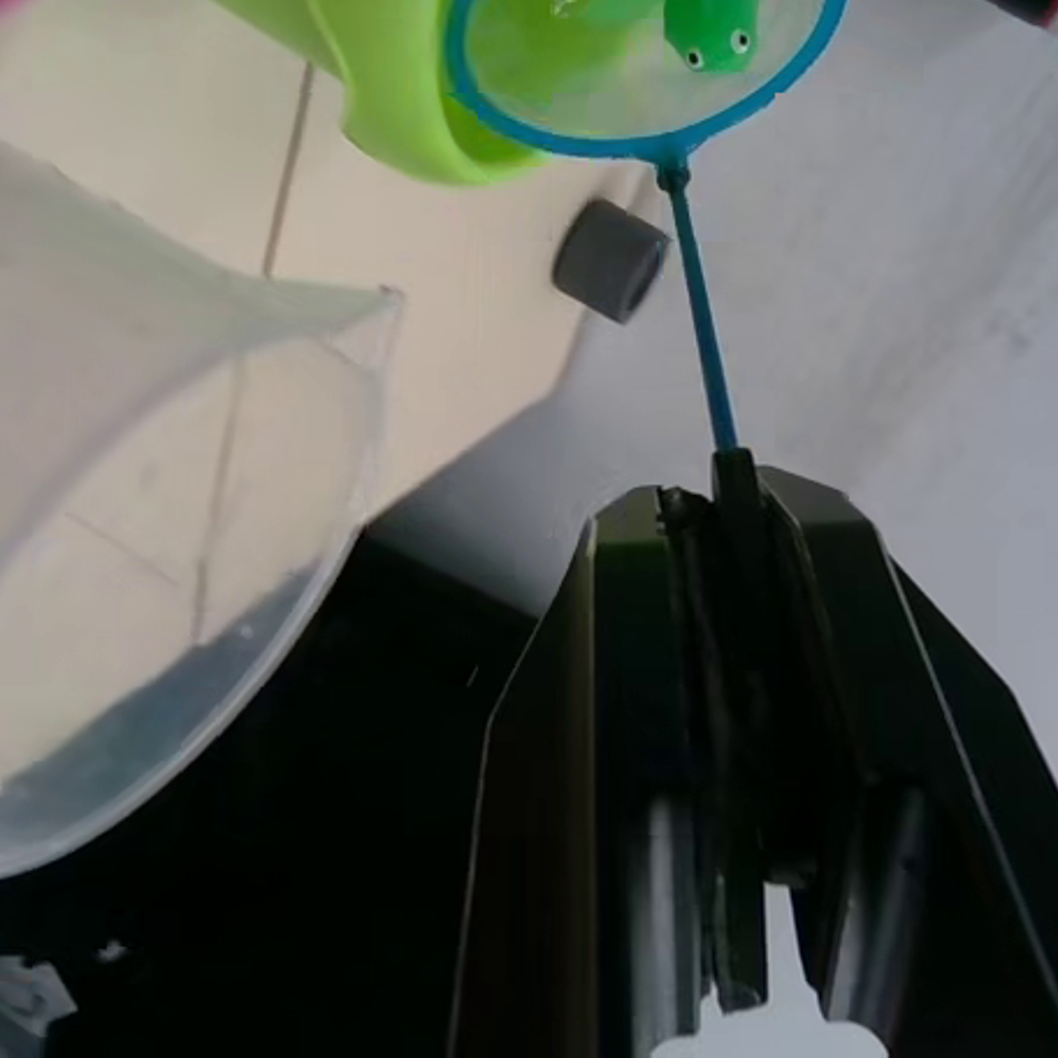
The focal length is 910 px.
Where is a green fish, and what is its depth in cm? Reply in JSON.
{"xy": [701, 5], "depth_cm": 15.9}
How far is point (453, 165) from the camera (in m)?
0.170
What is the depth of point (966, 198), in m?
0.538
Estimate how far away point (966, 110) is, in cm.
51.3
